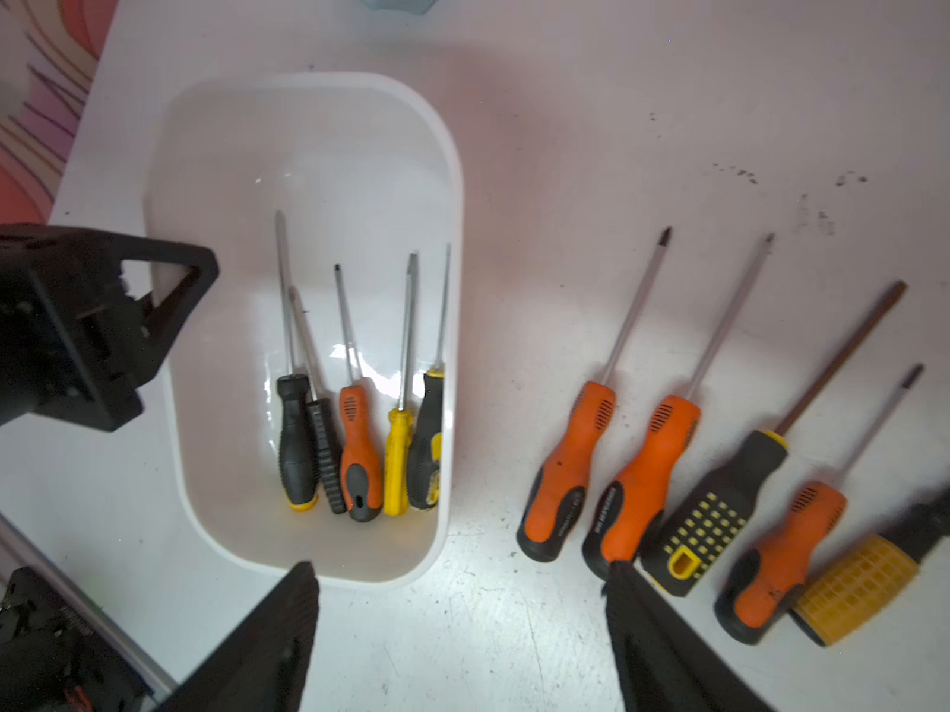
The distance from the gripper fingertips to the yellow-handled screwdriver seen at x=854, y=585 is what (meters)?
0.199
